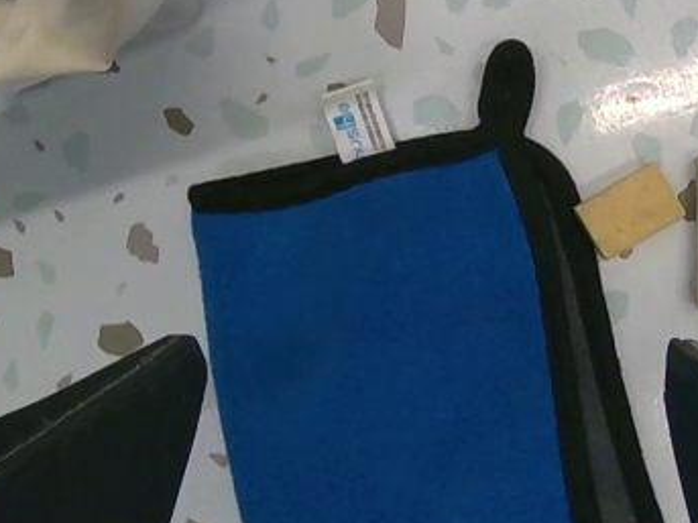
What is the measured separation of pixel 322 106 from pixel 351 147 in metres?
0.024

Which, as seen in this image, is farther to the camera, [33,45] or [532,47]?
[532,47]

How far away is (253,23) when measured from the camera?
308 millimetres

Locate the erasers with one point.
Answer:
[625, 210]

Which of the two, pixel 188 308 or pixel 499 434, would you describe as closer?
pixel 499 434

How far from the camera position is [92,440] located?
111mm

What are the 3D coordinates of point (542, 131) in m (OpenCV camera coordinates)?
(0.070, -0.048, 0.281)

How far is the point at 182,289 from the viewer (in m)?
0.324

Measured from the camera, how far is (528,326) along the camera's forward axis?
0.918ft

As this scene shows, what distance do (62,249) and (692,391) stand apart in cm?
27.3

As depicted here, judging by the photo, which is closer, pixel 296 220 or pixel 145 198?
pixel 296 220

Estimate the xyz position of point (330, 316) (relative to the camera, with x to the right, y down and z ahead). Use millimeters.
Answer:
(-6, 20, 292)

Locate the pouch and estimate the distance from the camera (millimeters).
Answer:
(401, 501), 297 millimeters

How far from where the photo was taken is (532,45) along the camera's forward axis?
28.0 cm

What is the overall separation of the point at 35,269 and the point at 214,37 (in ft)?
0.389

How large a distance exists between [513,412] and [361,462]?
0.196 feet

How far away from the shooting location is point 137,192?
32.6cm

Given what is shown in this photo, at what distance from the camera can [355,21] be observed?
0.297m

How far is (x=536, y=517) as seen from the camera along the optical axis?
285 millimetres
